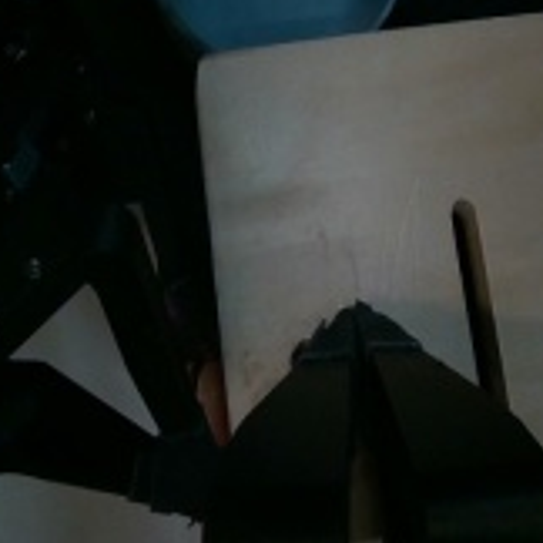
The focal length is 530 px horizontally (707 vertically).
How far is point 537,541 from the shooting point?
67mm

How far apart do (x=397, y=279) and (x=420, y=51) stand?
0.176 ft

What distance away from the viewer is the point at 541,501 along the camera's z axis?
0.068 m

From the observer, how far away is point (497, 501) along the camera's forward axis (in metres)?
0.068

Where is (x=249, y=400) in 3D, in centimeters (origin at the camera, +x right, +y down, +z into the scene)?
(-0.5, 2.5, 13.8)

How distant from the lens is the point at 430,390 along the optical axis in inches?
3.62

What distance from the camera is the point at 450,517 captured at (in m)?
0.068

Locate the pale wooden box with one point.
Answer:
(534, 159)

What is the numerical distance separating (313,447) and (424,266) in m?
0.078

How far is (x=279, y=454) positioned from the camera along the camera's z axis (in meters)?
0.080

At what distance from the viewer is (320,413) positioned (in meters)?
0.090

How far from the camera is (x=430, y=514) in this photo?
70 mm

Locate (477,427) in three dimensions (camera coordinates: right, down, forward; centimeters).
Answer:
(3.3, 1.8, 8.0)
